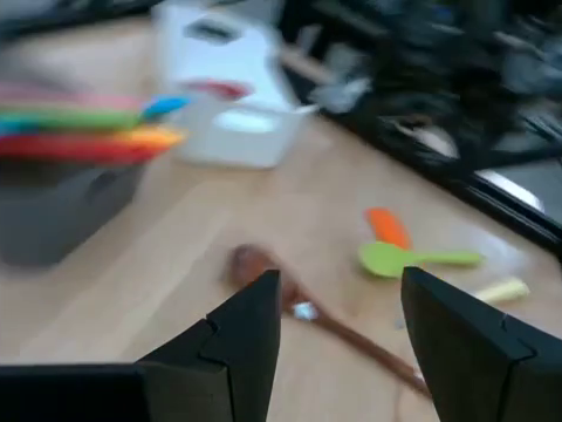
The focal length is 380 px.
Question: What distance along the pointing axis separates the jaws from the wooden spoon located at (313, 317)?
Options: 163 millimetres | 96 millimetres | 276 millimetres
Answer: 163 millimetres

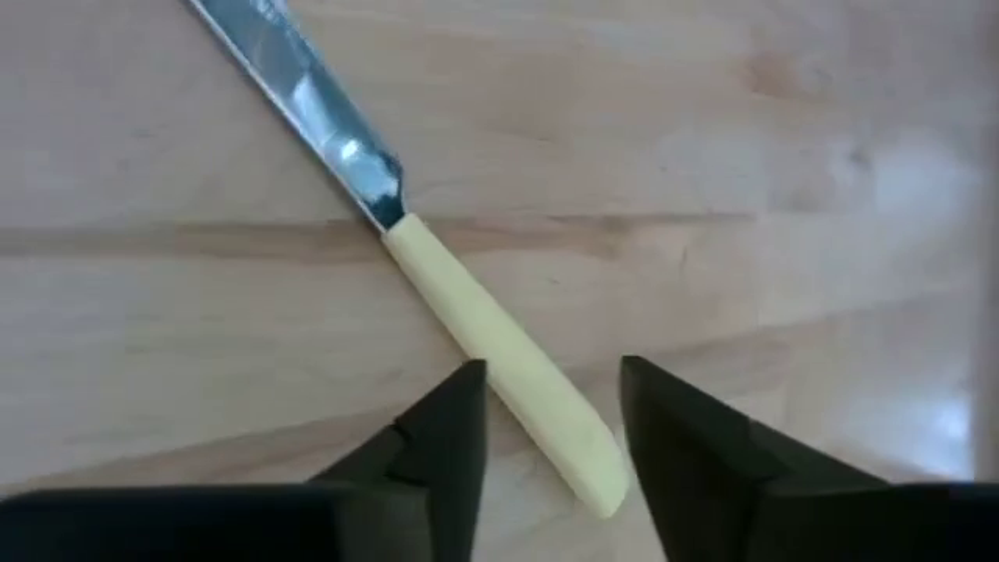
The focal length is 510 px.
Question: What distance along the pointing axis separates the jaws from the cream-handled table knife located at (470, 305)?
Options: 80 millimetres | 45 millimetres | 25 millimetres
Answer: 25 millimetres

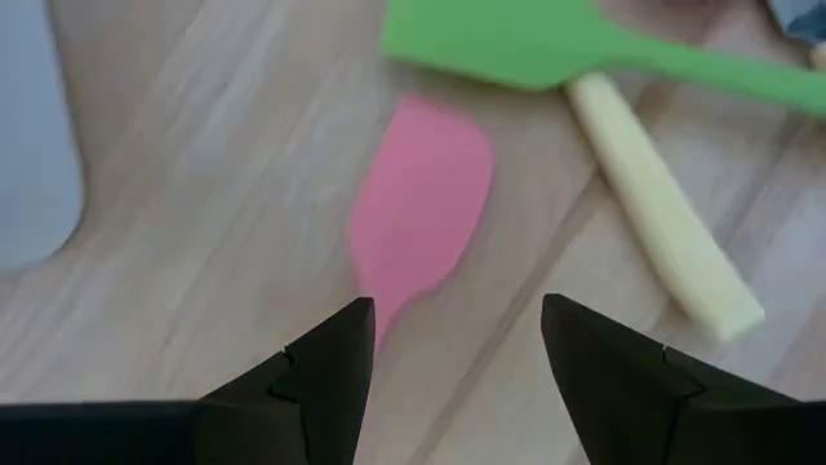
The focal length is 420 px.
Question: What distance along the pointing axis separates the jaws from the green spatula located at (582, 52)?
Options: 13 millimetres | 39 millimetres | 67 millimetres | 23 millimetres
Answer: 39 millimetres

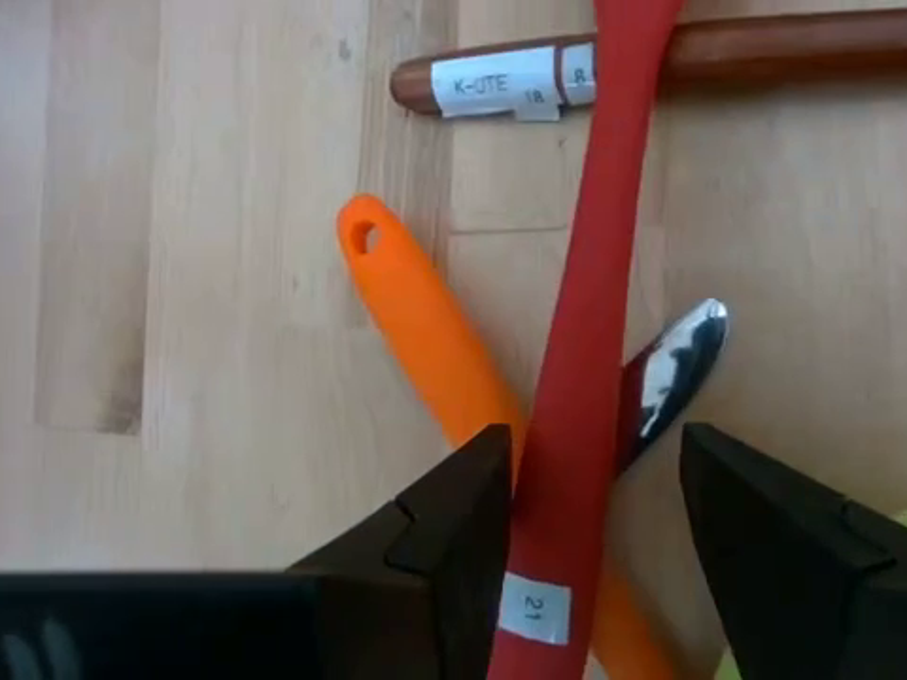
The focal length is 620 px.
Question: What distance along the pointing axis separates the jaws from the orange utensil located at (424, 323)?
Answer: 27 millimetres

